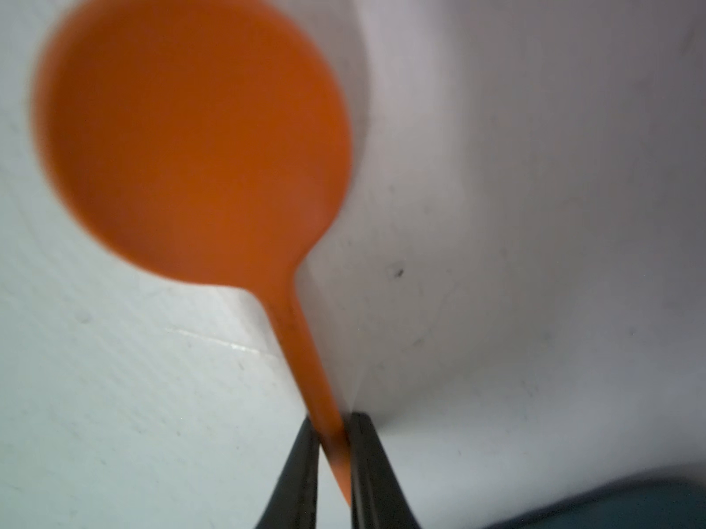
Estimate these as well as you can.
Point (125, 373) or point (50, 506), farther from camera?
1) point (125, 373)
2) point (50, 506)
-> 2) point (50, 506)
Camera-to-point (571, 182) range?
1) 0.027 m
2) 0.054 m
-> 2) 0.054 m
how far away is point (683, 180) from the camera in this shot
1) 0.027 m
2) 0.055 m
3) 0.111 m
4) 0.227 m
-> 2) 0.055 m
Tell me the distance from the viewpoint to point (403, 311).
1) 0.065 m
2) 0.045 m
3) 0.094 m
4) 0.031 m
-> 1) 0.065 m
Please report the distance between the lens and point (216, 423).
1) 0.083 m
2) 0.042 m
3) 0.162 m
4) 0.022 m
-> 1) 0.083 m
